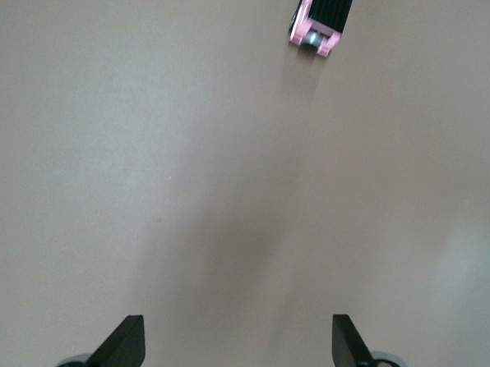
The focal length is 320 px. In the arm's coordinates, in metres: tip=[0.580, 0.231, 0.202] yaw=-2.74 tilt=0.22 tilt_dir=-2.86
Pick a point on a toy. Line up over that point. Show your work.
Toy: at (317, 23)
Spot straight below the gripper: (210, 234)
Offset right in the image ≈ 0.118 m
Offset up in the image ≈ 0.227 m
Image right, in the arm's axes = (cos(yaw), sin(yaw)) = (cos(-2.74), sin(-2.74)) = (-0.920, -0.391)
Image up, in the arm's axes = (-sin(yaw), cos(yaw)) = (0.391, -0.920)
Move = offset right · image right + offset up · image up = 0.118 · (-0.920, -0.391) + 0.227 · (0.391, -0.920) = (-0.020, -0.255) m
Goal = tip + move = (0.580, 0.231) + (-0.020, -0.255) = (0.560, -0.024) m
Distance to move = √((-0.020)² + (-0.255)²) = 0.256 m
Lined up before moving (within 0.02 m)? 0.256 ≥ 0.02, so no
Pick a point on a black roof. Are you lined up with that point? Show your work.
Black roof: at (330, 11)
Spot straight below the gripper: (210, 234)
Offset right in the image ≈ 0.132 m
Offset up in the image ≈ 0.239 m
Image right, in the arm's axes = (cos(yaw), sin(yaw)) = (cos(-2.74), sin(-2.74)) = (-0.920, -0.391)
Image up, in the arm's axes = (-sin(yaw), cos(yaw)) = (0.391, -0.920)
Move = offset right · image right + offset up · image up = 0.132 · (-0.920, -0.391) + 0.239 · (0.391, -0.920) = (-0.028, -0.271) m
Goal = tip + move = (0.580, 0.231) + (-0.028, -0.271) = (0.552, -0.040) m
Distance to move = √((-0.028)² + (-0.271)²) = 0.272 m
Lined up (within 0.02 m)? 0.272 ≥ 0.02, so no
